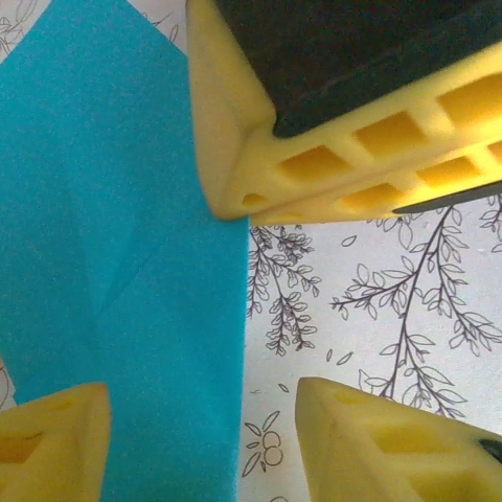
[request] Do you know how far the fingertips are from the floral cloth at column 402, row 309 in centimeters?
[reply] 7.0 cm
